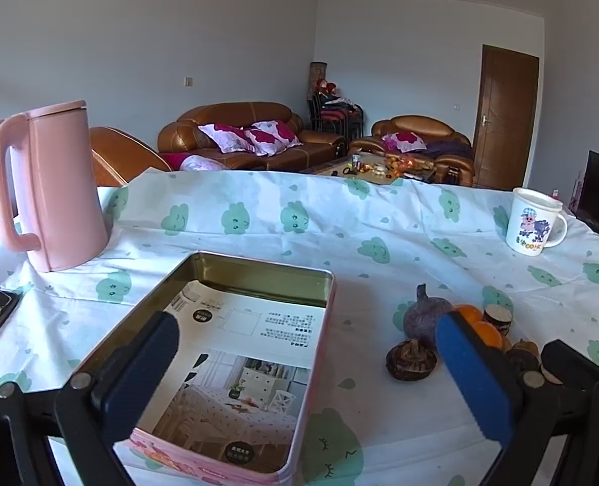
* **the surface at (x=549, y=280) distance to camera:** 351 mm
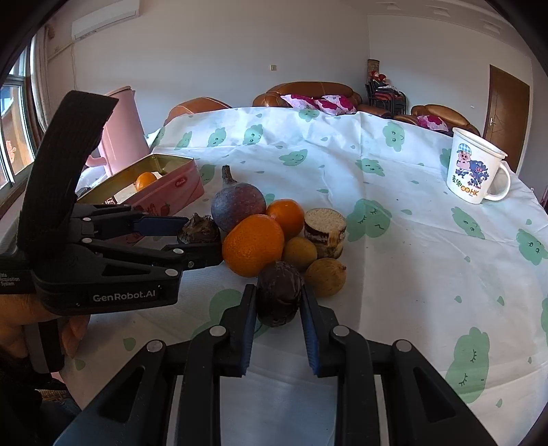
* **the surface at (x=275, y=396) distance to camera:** 90 mm
